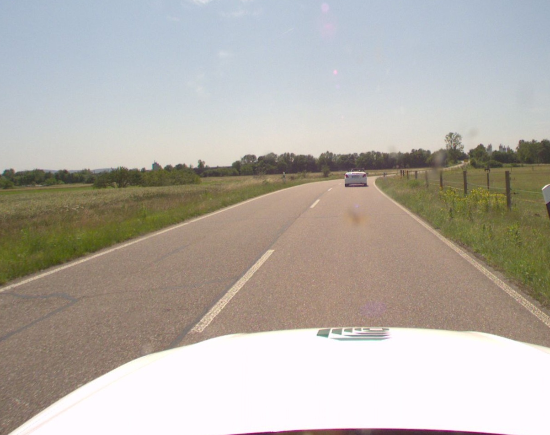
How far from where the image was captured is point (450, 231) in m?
8.88

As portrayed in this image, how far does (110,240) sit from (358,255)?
17.8ft

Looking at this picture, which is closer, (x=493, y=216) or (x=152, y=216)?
(x=493, y=216)

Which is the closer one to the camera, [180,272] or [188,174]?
[180,272]

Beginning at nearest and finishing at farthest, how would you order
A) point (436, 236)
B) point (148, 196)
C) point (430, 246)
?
point (430, 246)
point (436, 236)
point (148, 196)

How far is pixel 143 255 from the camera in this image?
28.0 feet

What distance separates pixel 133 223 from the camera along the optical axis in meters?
12.6

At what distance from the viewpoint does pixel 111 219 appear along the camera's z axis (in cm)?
1394

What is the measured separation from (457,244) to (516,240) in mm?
1260

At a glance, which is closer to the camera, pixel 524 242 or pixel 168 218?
pixel 524 242

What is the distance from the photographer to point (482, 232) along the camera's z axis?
25.1ft

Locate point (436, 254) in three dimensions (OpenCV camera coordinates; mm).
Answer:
(2736, 627, 7248)

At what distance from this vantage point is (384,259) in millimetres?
7042

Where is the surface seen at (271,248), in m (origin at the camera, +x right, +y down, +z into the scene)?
(-0.01, 0.54, 8.47)

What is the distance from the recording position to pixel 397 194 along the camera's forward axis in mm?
18748

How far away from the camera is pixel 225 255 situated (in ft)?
26.5

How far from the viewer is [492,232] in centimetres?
794

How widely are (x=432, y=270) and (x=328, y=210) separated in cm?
906

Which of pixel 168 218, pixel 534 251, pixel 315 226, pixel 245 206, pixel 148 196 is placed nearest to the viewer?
pixel 534 251

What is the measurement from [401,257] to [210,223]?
6.86 meters

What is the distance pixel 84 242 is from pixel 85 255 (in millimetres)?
454

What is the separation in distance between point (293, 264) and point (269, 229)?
13.8 ft

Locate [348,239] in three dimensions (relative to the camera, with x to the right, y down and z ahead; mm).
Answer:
(1533, 448, 9090)
